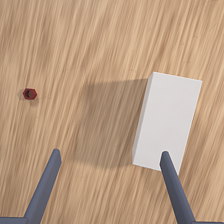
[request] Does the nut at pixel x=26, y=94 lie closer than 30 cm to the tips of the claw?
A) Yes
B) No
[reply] A)
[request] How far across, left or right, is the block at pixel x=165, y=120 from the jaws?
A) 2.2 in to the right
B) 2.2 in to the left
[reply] A)
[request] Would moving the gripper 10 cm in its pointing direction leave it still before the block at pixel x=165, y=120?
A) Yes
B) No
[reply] B)
